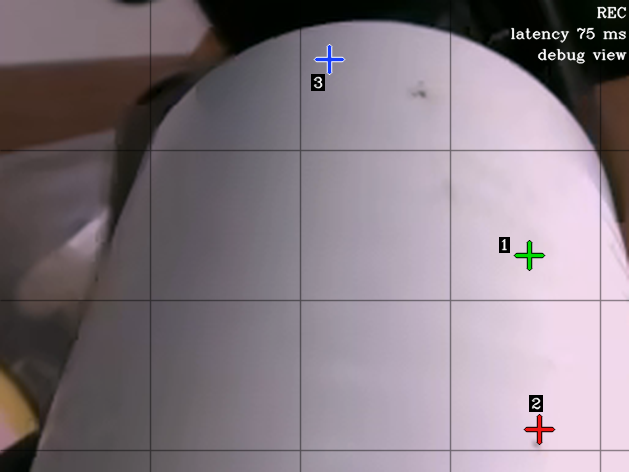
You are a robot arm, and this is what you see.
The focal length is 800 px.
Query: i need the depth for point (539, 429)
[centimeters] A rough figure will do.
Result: 7 cm
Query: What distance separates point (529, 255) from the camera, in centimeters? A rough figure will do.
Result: 8 cm
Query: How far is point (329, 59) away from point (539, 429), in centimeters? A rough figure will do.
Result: 5 cm
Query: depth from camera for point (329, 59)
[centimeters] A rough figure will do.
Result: 10 cm
